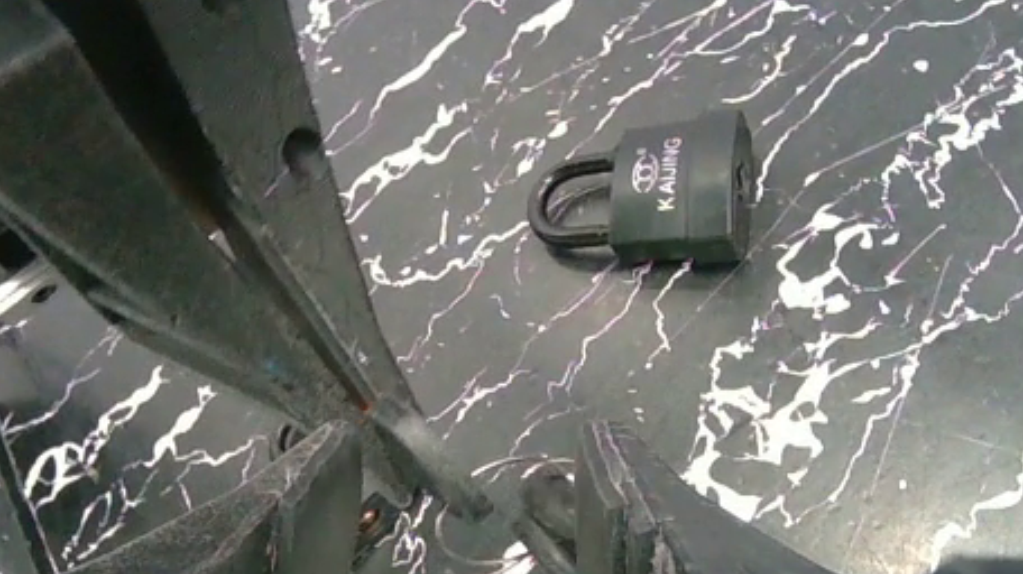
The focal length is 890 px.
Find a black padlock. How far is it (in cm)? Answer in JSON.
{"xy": [683, 178], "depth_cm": 32.2}
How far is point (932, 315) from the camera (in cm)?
29.6
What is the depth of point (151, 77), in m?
0.136
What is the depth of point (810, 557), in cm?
28.0
